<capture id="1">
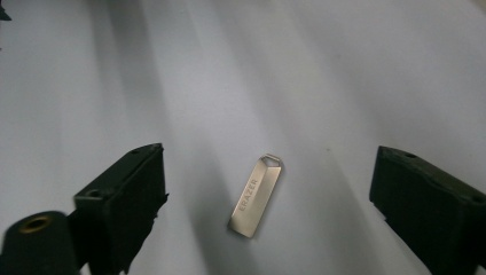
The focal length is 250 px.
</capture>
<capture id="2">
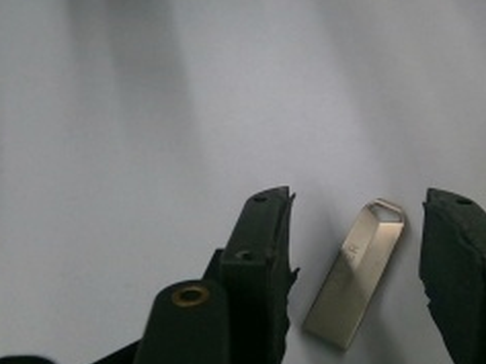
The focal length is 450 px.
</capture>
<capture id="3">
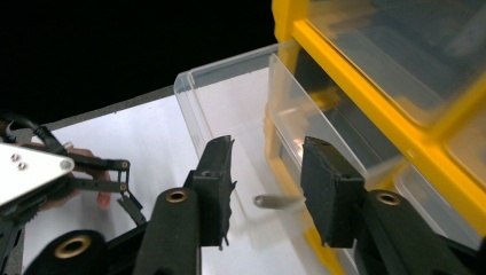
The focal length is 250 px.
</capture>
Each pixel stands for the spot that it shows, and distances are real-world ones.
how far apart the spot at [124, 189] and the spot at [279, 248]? about 7.4 inches
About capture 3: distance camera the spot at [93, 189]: about 9.0 inches
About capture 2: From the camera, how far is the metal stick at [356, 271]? about 4.3 inches
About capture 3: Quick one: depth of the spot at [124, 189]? about 9.6 inches
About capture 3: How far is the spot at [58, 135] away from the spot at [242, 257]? about 13.6 inches
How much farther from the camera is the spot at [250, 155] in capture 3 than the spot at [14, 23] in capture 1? 7.4 inches
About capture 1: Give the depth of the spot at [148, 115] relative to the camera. about 5.5 inches
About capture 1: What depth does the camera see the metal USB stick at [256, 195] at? about 4.5 inches
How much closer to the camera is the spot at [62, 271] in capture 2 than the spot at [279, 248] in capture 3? 6.5 inches
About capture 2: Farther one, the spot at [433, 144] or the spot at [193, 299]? the spot at [433, 144]
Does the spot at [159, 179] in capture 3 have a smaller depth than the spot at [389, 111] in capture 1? no
